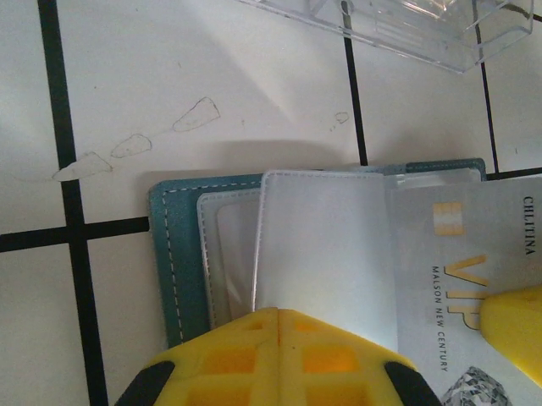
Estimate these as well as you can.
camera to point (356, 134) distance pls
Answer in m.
0.129 m.
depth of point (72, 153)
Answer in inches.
3.2 in.
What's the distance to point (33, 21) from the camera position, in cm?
7.9 cm.
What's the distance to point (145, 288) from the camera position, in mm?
88 mm.
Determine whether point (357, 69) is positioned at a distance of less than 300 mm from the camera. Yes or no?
Yes.
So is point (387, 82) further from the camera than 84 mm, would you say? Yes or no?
Yes.
